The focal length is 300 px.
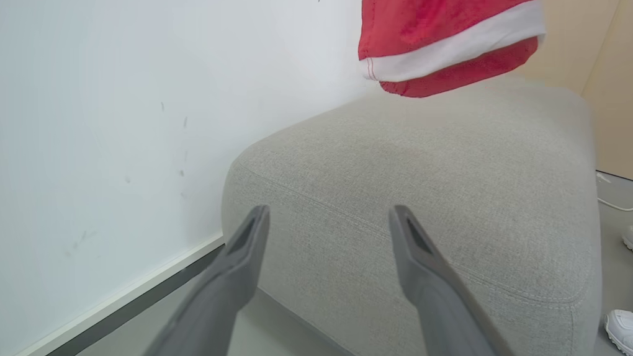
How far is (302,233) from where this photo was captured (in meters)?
0.416

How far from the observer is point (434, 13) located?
9.77 inches

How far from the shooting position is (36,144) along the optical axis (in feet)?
1.326

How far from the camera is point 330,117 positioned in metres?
0.627

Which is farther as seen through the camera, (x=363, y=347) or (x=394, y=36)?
(x=363, y=347)

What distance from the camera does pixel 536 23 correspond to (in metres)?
0.223

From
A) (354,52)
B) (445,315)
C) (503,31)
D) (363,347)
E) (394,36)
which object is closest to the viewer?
(445,315)

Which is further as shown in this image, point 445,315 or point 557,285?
point 557,285

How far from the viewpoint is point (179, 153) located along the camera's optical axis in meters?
0.571

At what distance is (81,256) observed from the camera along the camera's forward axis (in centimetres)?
48.3

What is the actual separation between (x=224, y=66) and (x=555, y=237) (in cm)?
59.8

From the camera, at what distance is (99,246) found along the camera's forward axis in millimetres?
502

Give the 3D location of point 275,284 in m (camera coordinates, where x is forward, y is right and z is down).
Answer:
(0.486, -0.067, 0.176)

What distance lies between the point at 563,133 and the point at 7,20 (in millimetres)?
905

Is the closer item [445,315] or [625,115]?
[445,315]

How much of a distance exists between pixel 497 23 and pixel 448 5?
4.0 cm

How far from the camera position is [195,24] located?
0.529 m

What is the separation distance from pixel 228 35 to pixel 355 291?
509mm

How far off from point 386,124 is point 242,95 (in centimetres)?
30.5

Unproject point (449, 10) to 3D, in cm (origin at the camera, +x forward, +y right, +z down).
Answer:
(24.2, 10.7, -13.4)

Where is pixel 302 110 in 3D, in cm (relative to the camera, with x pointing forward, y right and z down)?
(81.0, -3.3, -17.8)

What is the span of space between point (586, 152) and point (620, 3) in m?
0.921

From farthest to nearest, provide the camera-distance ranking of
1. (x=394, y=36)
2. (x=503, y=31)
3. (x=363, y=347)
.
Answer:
(x=363, y=347)
(x=394, y=36)
(x=503, y=31)
